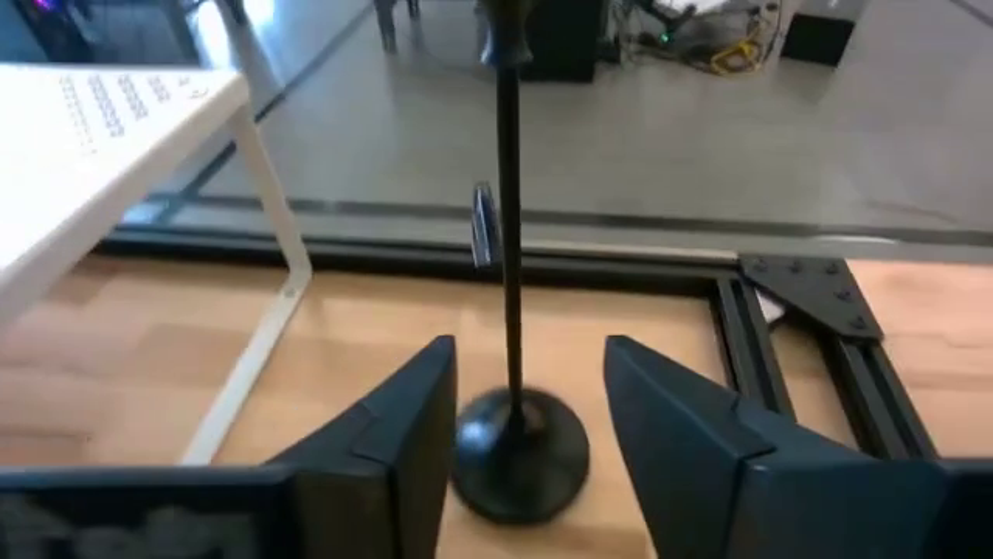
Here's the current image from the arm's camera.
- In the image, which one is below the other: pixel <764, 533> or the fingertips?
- pixel <764, 533>
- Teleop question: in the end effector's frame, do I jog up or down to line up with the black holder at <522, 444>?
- down
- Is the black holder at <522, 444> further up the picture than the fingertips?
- no
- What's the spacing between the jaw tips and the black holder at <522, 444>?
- 14.1cm
